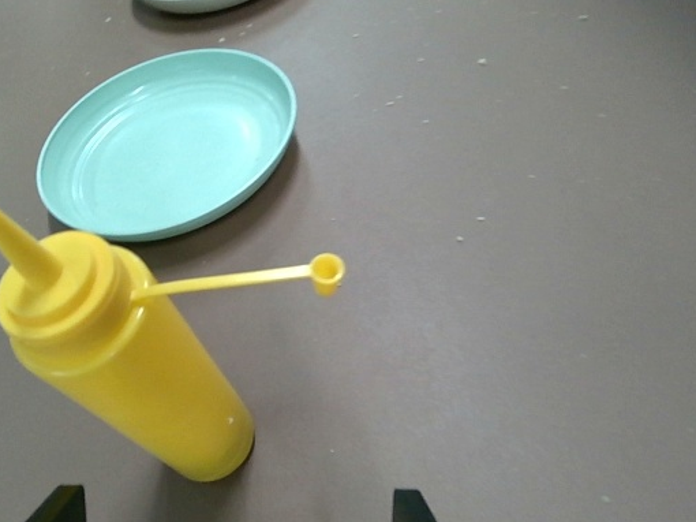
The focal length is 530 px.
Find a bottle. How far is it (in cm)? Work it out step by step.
Pixel: (128, 360)
Endpoints: (65, 396), (149, 273)
Size in pixels = √((149 − 65)² + (396 − 273)²) = 149 px
Actual size ≈ 4.6 cm
Distance from the camera = focal length × actual size / size in pixels = 530 × 4.6 / 149 = 16.4 cm
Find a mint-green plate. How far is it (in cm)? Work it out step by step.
Pixel: (171, 142)
Endpoints: (41, 197), (294, 95)
Size in pixels = √((294 − 41)² + (197 − 95)²) = 273 px
Actual size ≈ 19.4 cm
Distance from the camera = focal length × actual size / size in pixels = 530 × 19.4 / 273 = 37.7 cm
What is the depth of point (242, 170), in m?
0.375
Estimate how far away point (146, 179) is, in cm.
39.1
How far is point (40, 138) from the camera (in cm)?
45.8
